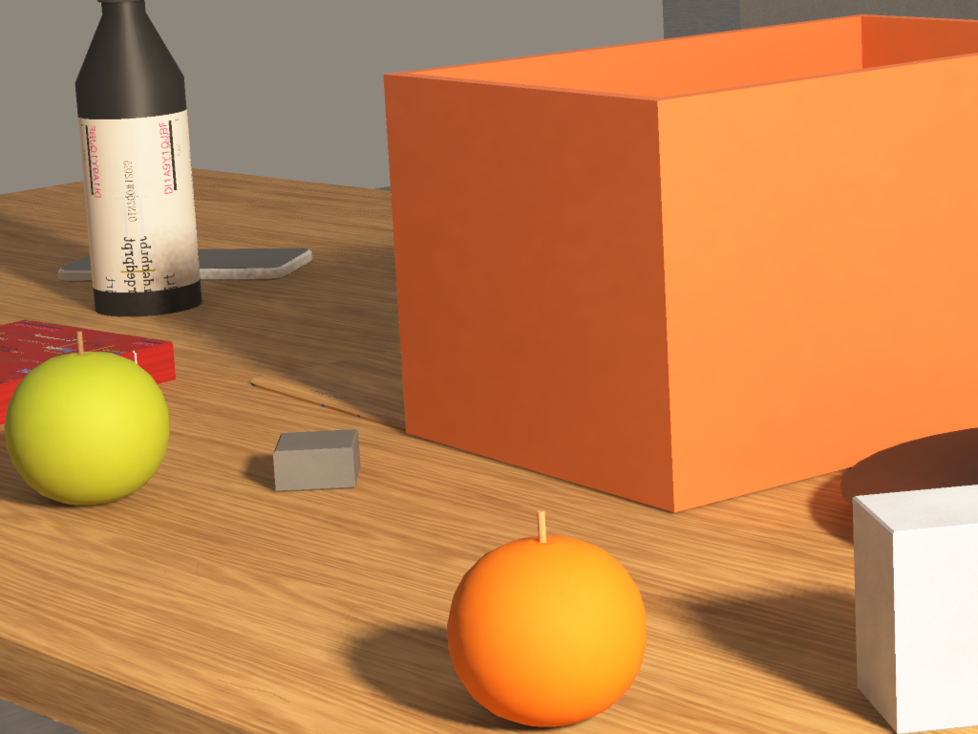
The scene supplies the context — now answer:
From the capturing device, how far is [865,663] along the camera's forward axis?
841 mm

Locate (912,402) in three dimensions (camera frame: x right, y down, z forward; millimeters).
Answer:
(186, 16, 1141)

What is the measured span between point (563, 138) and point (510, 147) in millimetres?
40

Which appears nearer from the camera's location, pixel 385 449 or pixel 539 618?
pixel 539 618

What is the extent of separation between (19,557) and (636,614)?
1.109 feet

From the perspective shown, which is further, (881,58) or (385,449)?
(881,58)

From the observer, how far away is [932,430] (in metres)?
1.150

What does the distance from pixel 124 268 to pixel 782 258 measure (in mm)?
582

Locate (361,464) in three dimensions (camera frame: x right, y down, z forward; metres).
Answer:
(-0.058, 0.045, 1.181)

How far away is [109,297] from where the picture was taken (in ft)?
5.136

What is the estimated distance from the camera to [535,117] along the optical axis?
1102 millimetres

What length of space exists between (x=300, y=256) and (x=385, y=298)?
13.8 cm

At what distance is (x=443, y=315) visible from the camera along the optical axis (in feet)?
3.892

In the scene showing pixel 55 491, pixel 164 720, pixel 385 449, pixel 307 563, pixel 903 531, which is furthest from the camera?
pixel 385 449

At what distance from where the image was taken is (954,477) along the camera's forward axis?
1.077 m

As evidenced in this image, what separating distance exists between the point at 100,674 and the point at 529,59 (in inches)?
17.02

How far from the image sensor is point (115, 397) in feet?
3.641

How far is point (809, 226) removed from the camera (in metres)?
1.090

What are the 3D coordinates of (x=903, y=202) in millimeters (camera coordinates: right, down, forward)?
(179, -71, 1120)

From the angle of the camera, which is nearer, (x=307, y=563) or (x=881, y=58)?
(x=307, y=563)

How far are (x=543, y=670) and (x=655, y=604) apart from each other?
0.155 metres

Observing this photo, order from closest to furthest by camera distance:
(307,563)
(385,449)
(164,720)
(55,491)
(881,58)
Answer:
1. (164,720)
2. (307,563)
3. (55,491)
4. (385,449)
5. (881,58)

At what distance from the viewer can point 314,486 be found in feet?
3.740
